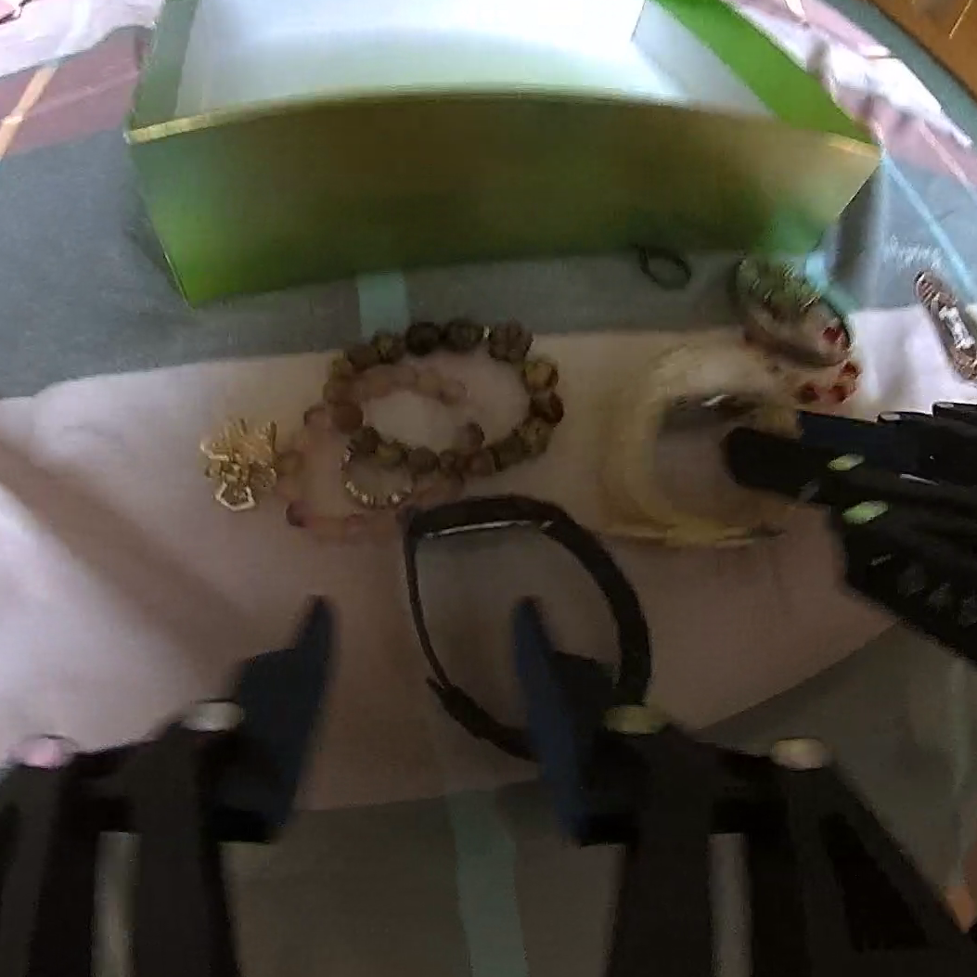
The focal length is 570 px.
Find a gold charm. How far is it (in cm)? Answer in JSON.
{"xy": [241, 452], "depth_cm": 14.9}
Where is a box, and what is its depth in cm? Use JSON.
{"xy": [354, 96], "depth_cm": 11.7}
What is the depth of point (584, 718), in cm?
8.1
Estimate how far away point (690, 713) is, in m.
0.139
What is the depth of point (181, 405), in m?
0.161
